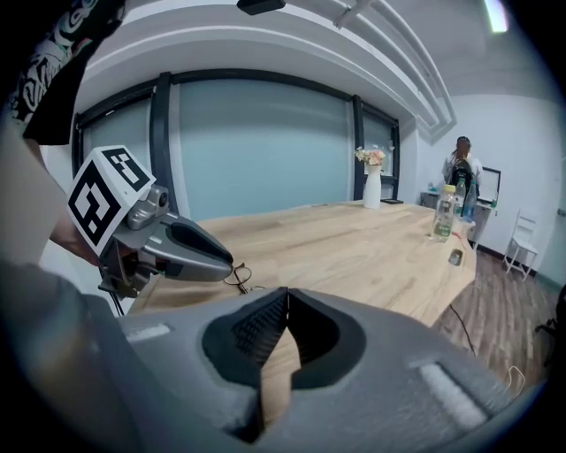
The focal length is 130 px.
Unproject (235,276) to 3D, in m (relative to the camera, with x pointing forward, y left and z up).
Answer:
(0.235, 0.093, -0.101)

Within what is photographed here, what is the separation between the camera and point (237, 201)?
984 millimetres

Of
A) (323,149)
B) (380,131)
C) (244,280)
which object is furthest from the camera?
(380,131)

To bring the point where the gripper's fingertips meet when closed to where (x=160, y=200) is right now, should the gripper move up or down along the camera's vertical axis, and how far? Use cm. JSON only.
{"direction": "up", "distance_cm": 8.0}

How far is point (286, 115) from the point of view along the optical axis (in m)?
0.908

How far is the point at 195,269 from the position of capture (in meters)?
0.126

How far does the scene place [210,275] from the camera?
5.59 inches

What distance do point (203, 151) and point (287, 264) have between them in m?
0.974

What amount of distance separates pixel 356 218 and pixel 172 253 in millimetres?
581

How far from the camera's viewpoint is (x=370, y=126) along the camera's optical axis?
48.51 inches

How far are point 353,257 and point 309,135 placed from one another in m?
1.119

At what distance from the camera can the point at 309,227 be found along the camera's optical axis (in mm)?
458

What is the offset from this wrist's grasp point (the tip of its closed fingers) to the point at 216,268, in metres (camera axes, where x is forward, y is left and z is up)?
(0.037, 0.074, -0.001)

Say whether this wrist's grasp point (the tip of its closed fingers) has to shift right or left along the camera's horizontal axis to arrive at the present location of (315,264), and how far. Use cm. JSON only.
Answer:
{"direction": "right", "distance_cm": 6.8}

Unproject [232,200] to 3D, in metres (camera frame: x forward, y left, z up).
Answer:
(0.968, 0.399, 0.172)

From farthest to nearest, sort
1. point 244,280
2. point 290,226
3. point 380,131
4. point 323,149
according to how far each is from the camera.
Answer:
point 380,131
point 323,149
point 290,226
point 244,280

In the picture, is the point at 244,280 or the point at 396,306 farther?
the point at 244,280

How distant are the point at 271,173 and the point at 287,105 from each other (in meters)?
0.595

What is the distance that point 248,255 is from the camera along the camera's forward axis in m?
0.311

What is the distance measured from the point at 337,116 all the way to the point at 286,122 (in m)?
0.567

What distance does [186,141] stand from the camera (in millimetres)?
722

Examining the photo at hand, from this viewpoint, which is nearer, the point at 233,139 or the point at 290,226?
the point at 290,226

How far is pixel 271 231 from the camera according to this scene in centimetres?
45.0

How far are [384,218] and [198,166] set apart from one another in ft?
3.774

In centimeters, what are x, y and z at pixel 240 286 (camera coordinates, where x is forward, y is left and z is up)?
(21.2, 7.7, -10.8)

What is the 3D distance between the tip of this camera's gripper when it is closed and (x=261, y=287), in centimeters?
12.2

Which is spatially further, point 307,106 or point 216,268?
point 307,106
